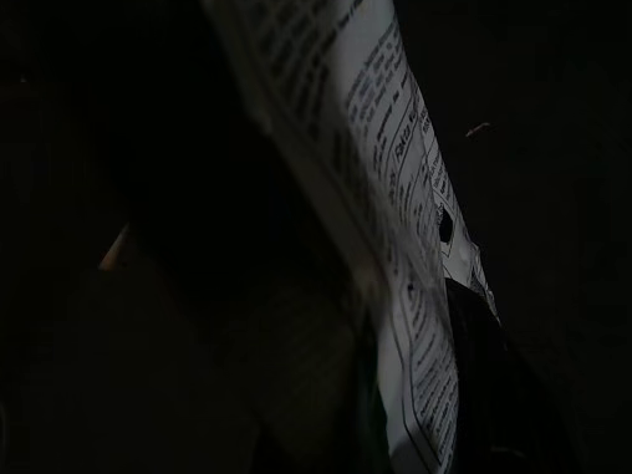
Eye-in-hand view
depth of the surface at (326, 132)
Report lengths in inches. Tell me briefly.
About 2.3 inches.

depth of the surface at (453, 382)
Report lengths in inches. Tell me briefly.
About 2.7 inches.

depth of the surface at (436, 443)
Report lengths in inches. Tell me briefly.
About 2.6 inches.

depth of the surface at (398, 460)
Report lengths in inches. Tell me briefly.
About 2.5 inches.

